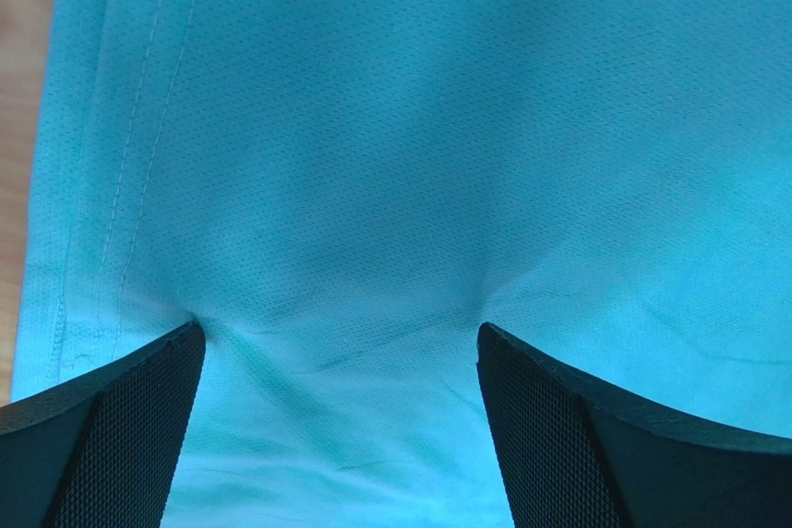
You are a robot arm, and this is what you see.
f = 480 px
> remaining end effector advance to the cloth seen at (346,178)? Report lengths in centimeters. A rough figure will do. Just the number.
1
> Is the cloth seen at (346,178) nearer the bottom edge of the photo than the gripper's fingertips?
no
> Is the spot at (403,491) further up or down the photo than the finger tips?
down
